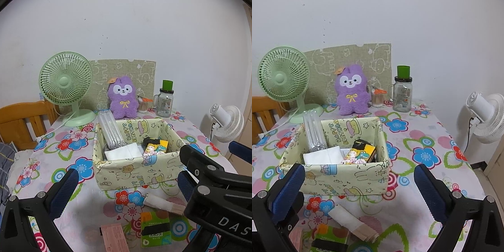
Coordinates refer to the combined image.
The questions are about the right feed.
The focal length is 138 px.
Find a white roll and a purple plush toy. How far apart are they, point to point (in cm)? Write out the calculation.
White roll: at (353, 221), depth ≈ 19.3 cm
Purple plush toy: at (352, 92), depth ≈ 53.6 cm
Difference in the image plane ≈ 29.8 cm
Depth difference = 53.6 − 19.3 = 34.3 cm
Straight-line distance = √(difference in the image plane² + depth difference²) = √(29.8² + 34.3²) = 45.4 cm
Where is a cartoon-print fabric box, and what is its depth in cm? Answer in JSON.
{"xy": [347, 181], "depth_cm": 22.1}
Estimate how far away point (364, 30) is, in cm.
50.3
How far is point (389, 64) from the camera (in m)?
0.58
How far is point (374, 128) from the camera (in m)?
0.34
